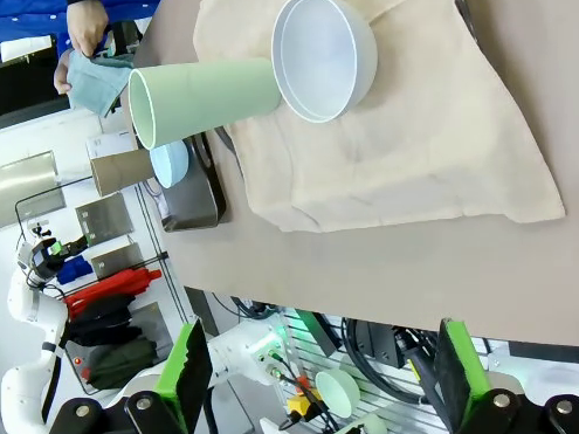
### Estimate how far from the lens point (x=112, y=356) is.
approx. 385.5 centimeters

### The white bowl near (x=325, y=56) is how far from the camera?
approx. 38.4 centimeters

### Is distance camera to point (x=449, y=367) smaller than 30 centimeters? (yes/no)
yes

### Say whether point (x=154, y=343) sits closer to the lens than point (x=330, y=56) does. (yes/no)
no

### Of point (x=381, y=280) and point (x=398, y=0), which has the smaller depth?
point (x=398, y=0)

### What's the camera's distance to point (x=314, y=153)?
approx. 45.8 centimeters

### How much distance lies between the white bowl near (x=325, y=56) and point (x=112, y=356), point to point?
approx. 420.3 centimeters

